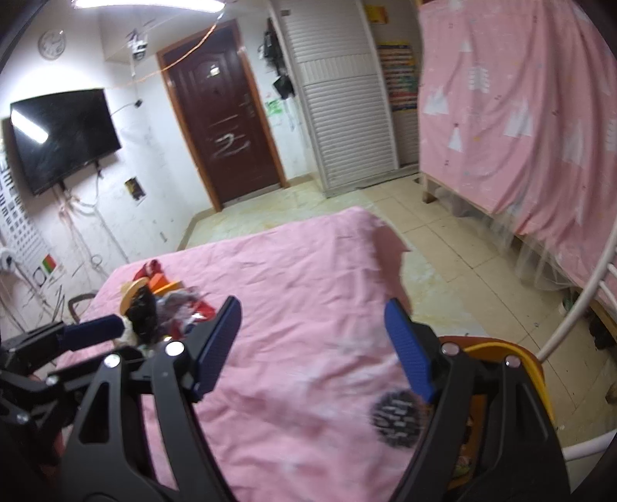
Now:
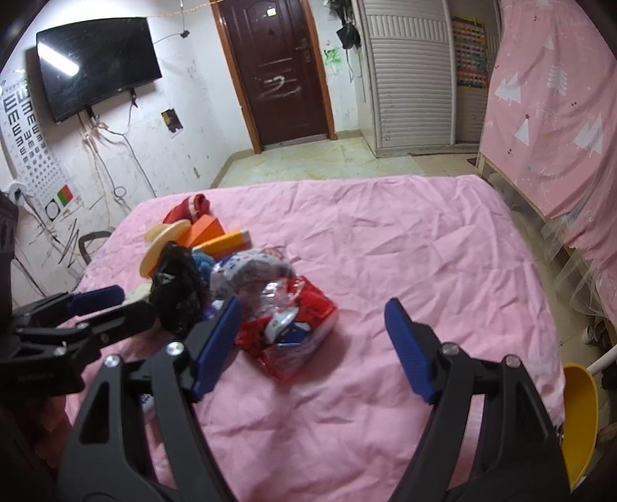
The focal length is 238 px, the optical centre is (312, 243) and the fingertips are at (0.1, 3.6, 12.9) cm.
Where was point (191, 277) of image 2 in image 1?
[153, 309]
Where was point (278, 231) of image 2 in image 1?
[200, 278]
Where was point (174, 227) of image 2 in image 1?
[138, 281]
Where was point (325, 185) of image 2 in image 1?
[230, 243]
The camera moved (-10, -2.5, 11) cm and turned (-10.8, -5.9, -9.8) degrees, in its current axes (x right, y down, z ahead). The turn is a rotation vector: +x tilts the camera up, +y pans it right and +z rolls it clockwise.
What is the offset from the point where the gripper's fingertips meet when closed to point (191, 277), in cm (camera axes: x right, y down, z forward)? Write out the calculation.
Match in image 1: (153, 309)
Lens distortion: too large to triangulate
Depth by eye ≈ 15.3 cm
Right of the camera ≈ -8.6 cm
Down from the camera ≈ 2.5 cm
Offset = (right, down, depth) - fingertips = (-8.6, 2.5, 15.3) - (0.1, 3.6, 12.9) = (-8.7, -1.1, 2.4) cm
Between the fingers? no
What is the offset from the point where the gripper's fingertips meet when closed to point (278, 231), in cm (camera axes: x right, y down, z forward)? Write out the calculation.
Match in image 1: (200, 278)
Lens distortion: too large to triangulate
Depth by eye ≈ 22.8 cm
Right of the camera = (x - centre x) × depth / focal length = (278 - 312) × 22.8 / 238 = -3.3 cm
Down from the camera = (y - centre y) × depth / focal length = (231 - 243) × 22.8 / 238 = -1.1 cm
Offset = (right, down, depth) - fingertips = (-3.3, -1.1, 22.8) - (0.1, 3.6, 12.9) = (-3.4, -4.7, 9.9) cm
Between the fingers? no
